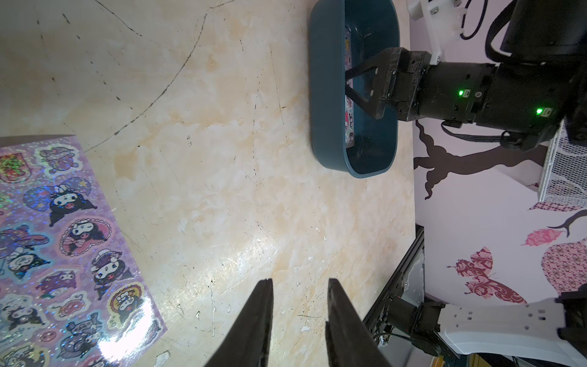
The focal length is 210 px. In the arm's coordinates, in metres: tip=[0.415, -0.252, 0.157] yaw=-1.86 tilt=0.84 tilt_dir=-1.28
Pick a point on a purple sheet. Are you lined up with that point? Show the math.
Purple sheet: at (63, 238)
Going straight down, the gripper lands at: (196, 227)
Error right in the image ≈ -0.085 m
Error up in the image ≈ 0.009 m, after correcting for the viewing angle (in raw pixels, the point is below the landing spot)
Image right, in the arm's axes = (cos(yaw), sin(yaw)) = (cos(-1.86), sin(-1.86)) = (-0.285, -0.958)
Image up, in the arm's axes = (-sin(yaw), cos(yaw)) = (0.958, -0.285)
Move = error right × image right + error up × image up = -0.085 × (-0.285, -0.958) + 0.009 × (0.958, -0.285) = (0.033, 0.079) m
New position = tip + move = (0.415, -0.252) + (0.033, 0.079) = (0.448, -0.173) m
Distance to move = √(0.033² + 0.079²) = 0.086 m
Lined up (within 0.02 m)? 0.086 ≥ 0.02, so no
